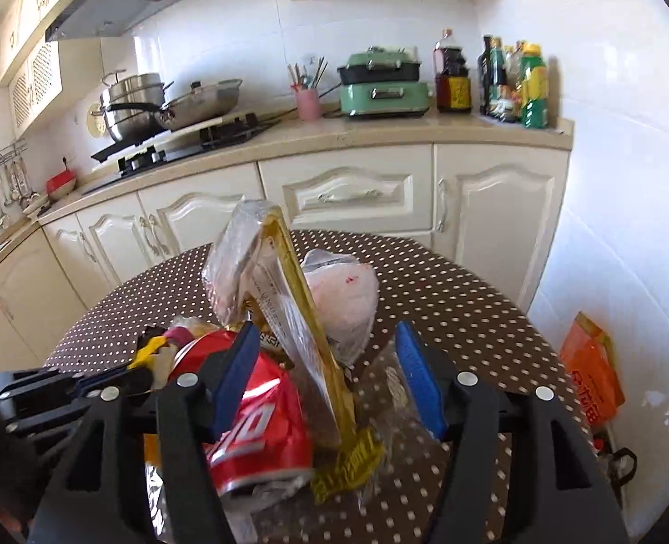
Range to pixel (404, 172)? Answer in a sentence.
In camera coordinates, pixel (404, 172) has a depth of 59.8 centimeters.

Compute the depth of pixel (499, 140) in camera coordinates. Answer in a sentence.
Pixel (499, 140) appears at a camera distance of 52.3 centimeters.

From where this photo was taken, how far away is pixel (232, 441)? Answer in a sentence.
The distance from the camera to pixel (232, 441) is 10.1 centimeters.

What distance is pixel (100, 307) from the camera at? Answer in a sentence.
Pixel (100, 307) appears at a camera distance of 29.6 centimeters.

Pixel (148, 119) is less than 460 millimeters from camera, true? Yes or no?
no

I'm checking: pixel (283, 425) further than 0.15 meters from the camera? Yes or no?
no

